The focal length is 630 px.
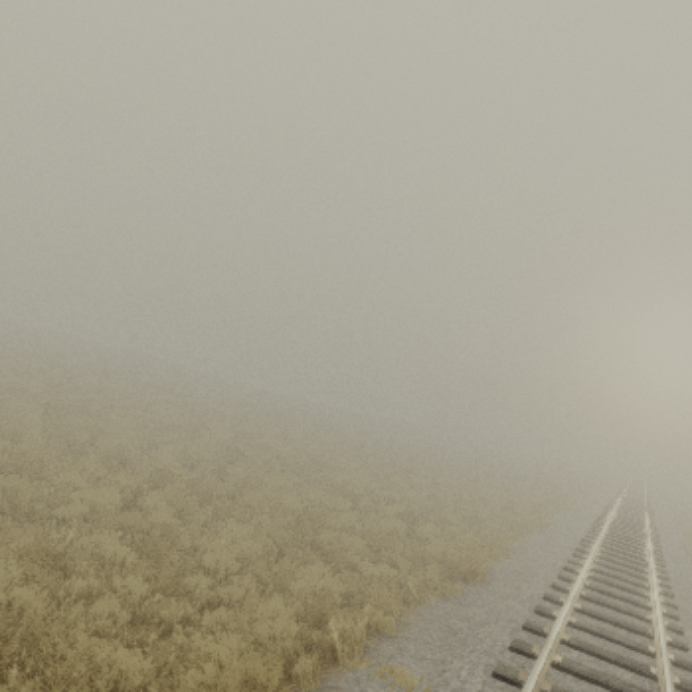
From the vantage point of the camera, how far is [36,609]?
7.12 meters

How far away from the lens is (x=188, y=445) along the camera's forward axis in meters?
20.1

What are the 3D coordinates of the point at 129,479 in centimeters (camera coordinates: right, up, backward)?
(-407, -256, -1333)

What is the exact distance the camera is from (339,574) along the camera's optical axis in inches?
443

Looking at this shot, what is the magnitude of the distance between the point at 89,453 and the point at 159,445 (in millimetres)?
2990

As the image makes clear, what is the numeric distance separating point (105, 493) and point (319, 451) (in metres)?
15.3

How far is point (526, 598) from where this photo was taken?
444 inches

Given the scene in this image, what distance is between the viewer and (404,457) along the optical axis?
3128 cm

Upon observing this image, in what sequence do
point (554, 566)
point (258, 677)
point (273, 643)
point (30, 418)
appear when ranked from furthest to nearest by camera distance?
1. point (30, 418)
2. point (554, 566)
3. point (273, 643)
4. point (258, 677)

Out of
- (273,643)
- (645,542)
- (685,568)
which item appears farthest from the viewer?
(645,542)

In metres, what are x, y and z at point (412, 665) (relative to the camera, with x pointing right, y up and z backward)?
(0.85, -3.75, -7.74)

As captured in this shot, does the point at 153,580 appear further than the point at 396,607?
No

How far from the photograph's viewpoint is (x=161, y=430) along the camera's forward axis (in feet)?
72.9

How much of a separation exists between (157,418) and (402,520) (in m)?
10.5

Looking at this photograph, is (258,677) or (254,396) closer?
(258,677)

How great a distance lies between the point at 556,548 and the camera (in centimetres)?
1730

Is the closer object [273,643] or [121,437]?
[273,643]

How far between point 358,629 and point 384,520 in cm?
720

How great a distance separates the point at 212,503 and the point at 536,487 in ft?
82.7

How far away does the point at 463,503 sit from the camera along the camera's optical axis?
2214 cm

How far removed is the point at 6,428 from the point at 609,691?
1308cm

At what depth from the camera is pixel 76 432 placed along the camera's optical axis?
17174 mm
